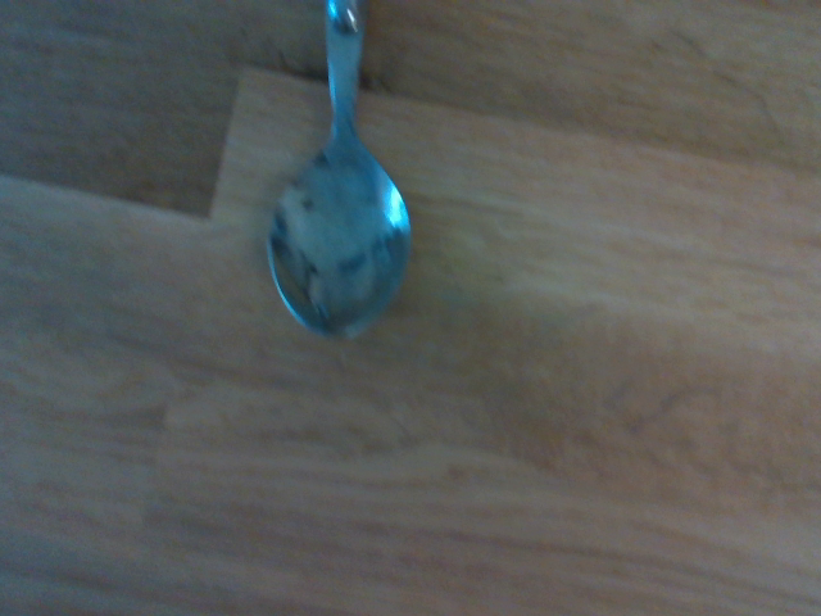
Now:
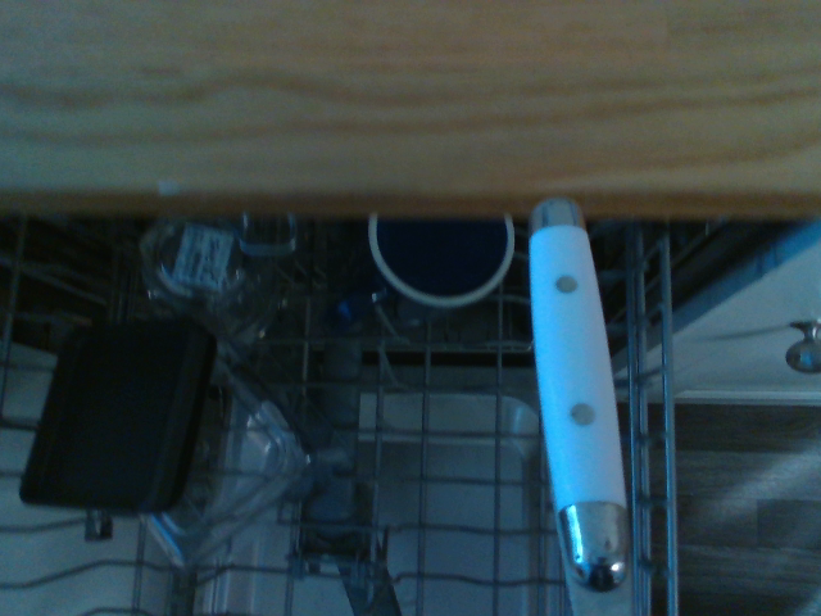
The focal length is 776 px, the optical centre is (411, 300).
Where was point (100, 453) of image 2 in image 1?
out of view
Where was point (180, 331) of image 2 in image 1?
out of view
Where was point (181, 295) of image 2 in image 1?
out of view
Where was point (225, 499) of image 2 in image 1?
out of view
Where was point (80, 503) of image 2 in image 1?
out of view
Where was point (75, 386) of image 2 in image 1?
out of view
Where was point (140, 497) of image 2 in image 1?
out of view
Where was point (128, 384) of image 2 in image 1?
out of view
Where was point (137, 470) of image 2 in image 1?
out of view
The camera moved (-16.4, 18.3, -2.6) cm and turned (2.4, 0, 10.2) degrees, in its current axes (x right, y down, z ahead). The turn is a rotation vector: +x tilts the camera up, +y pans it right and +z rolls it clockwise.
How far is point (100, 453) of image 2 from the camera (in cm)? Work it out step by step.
Same point in image 1: out of view, so can't triangulate
Depth ≈ 39.8 cm
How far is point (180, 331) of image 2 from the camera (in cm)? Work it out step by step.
Same point in image 1: out of view, so can't triangulate
Depth ≈ 41.2 cm
